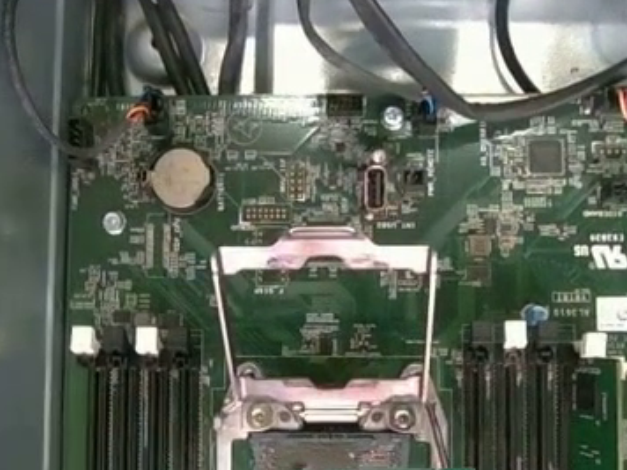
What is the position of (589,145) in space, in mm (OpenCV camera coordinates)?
(93, -30, 235)

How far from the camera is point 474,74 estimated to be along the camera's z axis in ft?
0.835

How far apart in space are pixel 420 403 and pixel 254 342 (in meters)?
0.058

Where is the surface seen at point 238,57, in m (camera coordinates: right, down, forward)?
(-0.027, -0.065, 0.263)

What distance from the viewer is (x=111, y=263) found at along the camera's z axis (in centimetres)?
24.0

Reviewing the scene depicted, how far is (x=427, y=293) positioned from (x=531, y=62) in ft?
0.305

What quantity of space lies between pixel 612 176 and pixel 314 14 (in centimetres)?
12.0

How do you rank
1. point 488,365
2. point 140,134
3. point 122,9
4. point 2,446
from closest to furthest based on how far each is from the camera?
1. point 2,446
2. point 488,365
3. point 140,134
4. point 122,9

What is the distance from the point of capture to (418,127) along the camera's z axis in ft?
0.785

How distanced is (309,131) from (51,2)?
0.309 feet

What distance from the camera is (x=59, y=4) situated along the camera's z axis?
0.245 metres

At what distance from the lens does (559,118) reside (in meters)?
0.237

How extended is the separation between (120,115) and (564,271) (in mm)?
160

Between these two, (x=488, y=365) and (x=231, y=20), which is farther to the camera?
(x=231, y=20)

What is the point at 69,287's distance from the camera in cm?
23.9

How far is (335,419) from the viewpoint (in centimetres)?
22.2

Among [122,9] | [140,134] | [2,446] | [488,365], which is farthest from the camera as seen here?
[122,9]

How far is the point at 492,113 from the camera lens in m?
0.225

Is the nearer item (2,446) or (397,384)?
(2,446)

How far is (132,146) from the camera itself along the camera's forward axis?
0.805 ft

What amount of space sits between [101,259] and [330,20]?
0.389 ft

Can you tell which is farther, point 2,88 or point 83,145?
point 83,145

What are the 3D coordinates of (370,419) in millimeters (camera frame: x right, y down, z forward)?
(19, 60, 221)
